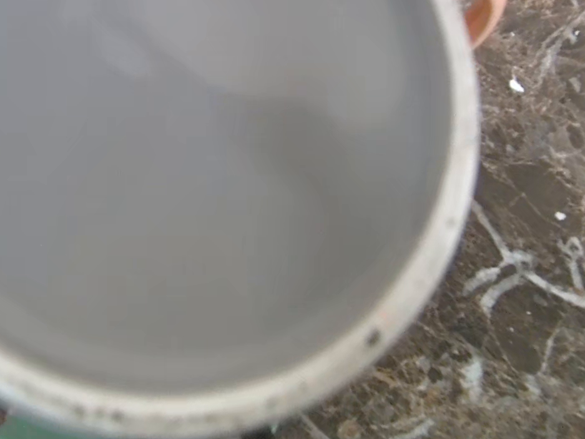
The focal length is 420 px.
depth of pixel <442, 406> ... 18.0 centimetres
pixel <469, 221> z-depth ... 19.6 centimetres
range pixel <549, 221> to pixel <543, 81> ... 6.2 centimetres
distant one of pixel <472, 413>, pixel <543, 81> ... pixel <543, 81>
pixel <549, 221> depth (from camera) ... 20.6 centimetres
